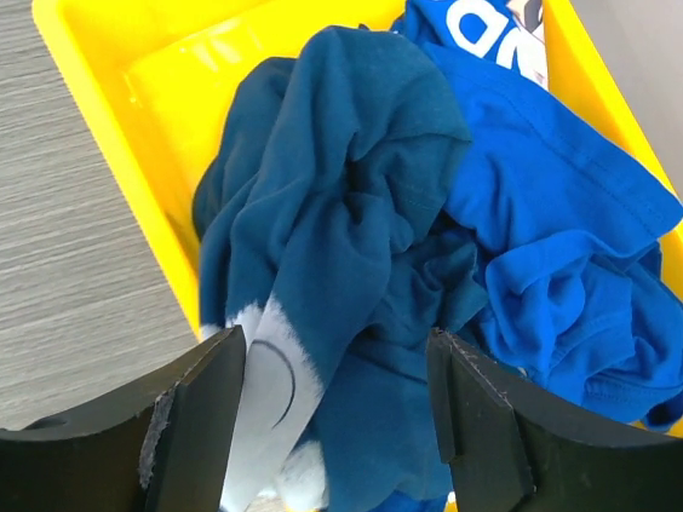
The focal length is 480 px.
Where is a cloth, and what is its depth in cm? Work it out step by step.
Position in the image: (328, 177)
Edges: (303, 505), (343, 28)
Size in the image = sqrt((343 - 303)^2 + (505 - 28)^2) = 479 px
Real size ≈ 19.6 cm
Depth = focal length * real size / size in the image = 480 * 19.6 / 479 = 19.6 cm
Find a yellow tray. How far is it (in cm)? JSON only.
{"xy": [154, 64], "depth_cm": 27.9}
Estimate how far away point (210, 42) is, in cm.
28.4
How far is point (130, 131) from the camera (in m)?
0.24
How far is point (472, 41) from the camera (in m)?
0.23
